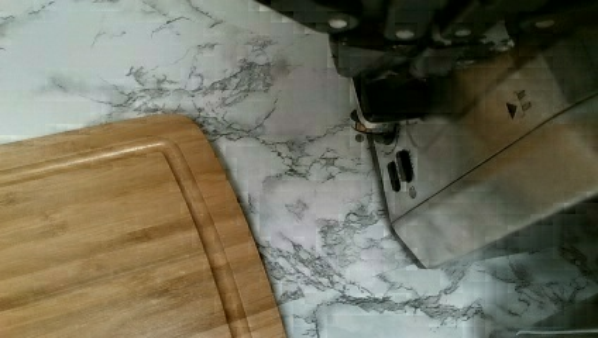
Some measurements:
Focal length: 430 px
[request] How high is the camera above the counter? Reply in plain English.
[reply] The lens's height over the counter is 25.5 cm.
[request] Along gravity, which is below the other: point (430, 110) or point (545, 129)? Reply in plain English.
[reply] The one that's lower is point (430, 110).
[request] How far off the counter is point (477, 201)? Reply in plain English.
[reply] Relative to the counter, the height of point (477, 201) is 10.3 cm.
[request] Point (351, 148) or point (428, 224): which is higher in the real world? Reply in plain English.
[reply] Of point (351, 148) and point (428, 224), point (428, 224) is higher.
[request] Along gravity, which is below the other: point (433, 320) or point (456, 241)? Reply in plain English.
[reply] Of point (433, 320) and point (456, 241), point (433, 320) is lower.
